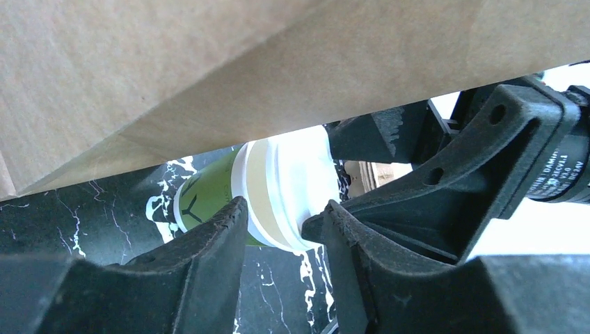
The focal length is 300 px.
Which of pixel (354, 300) or pixel (307, 240) is the shorter distance from the camera? Format: JSON
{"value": "pixel (354, 300)"}
I'm wondering how far pixel (207, 273) is from pixel (369, 220). In cm, please. Format: JSON
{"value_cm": 10.1}
What depth does the camera see pixel (207, 273) at, in cm? Format: JSON
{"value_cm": 7.6}
Determine whether pixel (385, 26) is located at a distance greater than 17 cm from the camera. Format: JSON
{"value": false}
Camera-to-pixel (288, 78) range, in cm? Format: JSON
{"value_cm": 11.4}
For the log: distance between pixel (576, 162) and pixel (354, 300), in cm? Format: JSON
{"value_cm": 14.7}
